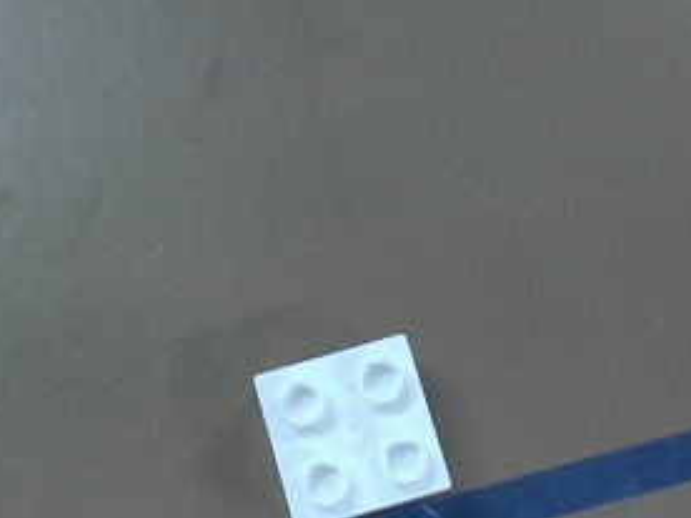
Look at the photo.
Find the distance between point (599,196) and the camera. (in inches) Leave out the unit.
10.3
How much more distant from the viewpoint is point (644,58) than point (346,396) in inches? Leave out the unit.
1.5
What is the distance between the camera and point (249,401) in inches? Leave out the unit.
9.8
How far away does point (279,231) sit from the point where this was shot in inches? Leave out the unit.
10.1
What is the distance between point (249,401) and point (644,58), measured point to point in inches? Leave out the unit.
4.6
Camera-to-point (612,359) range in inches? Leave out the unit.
10.0
